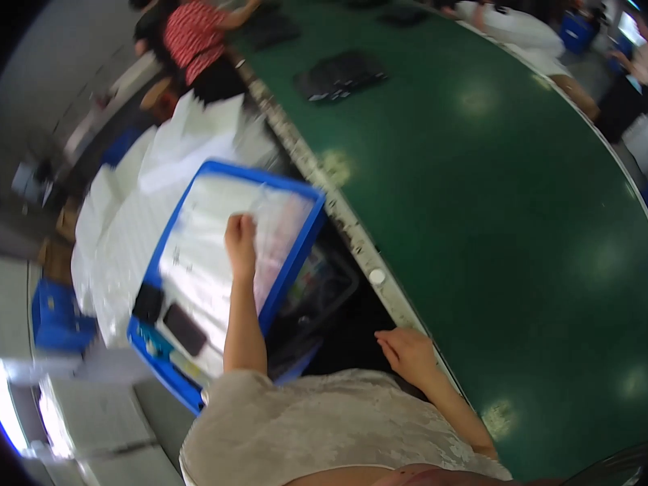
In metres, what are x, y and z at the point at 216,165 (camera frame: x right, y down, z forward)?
(-0.304, -0.216, 0.630)

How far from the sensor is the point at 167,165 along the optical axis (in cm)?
68.1

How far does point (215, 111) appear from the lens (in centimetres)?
78.2

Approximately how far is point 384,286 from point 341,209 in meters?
0.181

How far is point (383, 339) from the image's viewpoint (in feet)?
1.313

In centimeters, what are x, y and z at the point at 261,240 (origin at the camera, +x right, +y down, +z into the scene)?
(-11.9, -0.5, 46.1)

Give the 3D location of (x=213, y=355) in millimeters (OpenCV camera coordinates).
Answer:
(-271, 269, 516)

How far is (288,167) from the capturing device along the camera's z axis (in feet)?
2.575

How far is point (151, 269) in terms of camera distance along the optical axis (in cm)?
58.0

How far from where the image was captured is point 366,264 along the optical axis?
18.69 inches

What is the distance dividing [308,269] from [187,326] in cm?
37.9

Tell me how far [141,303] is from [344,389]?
609 millimetres

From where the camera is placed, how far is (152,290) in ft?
1.867

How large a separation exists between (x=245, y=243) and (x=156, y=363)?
0.450m

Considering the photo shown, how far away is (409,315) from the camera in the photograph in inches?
16.84

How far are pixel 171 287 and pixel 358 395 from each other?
0.543 meters

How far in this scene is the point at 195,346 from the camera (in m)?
0.527
